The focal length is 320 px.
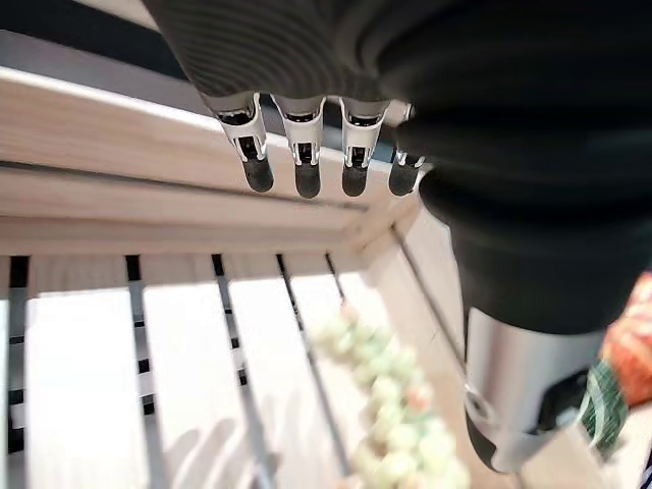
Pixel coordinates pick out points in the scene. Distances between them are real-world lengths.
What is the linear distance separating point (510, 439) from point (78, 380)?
265mm

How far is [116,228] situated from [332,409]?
0.255m

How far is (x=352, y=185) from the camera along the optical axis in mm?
172

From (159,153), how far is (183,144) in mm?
19

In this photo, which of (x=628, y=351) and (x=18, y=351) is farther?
(x=628, y=351)

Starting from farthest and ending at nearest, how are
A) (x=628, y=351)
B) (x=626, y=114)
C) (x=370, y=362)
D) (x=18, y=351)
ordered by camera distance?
(x=628, y=351) → (x=370, y=362) → (x=18, y=351) → (x=626, y=114)

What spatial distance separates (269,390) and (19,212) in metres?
0.234

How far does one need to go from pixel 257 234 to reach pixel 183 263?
0.081 m

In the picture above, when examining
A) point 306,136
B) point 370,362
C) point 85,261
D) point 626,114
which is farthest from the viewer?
point 370,362

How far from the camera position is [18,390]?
20.5 centimetres

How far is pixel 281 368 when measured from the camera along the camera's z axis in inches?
12.13

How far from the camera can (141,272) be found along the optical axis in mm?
281

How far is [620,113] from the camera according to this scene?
0.041 meters

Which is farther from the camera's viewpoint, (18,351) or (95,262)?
(95,262)

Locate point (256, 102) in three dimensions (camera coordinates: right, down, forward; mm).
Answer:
(-28, -59, 118)

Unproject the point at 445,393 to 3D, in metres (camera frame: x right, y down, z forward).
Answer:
(0.129, 0.148, 0.366)

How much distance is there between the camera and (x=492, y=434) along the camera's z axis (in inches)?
3.31

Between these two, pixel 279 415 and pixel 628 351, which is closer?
pixel 279 415

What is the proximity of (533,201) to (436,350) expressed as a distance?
1.172ft

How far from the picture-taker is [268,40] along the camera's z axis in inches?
2.40

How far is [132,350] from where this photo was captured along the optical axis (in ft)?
0.817

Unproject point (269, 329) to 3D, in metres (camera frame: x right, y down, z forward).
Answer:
(-0.063, 0.066, 0.321)

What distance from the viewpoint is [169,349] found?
263mm
